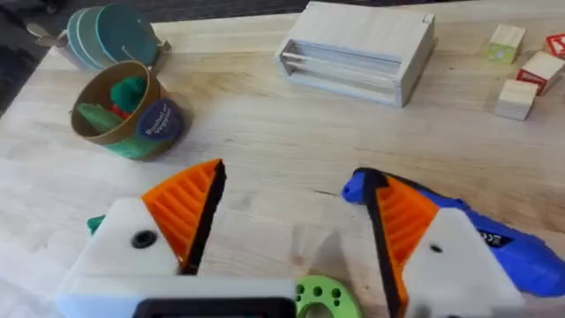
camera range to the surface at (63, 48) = 676 mm
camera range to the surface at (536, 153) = 337 mm
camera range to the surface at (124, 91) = 450 mm
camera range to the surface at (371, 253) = 347 mm
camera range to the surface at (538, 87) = 344 mm
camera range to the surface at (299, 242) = 378 mm
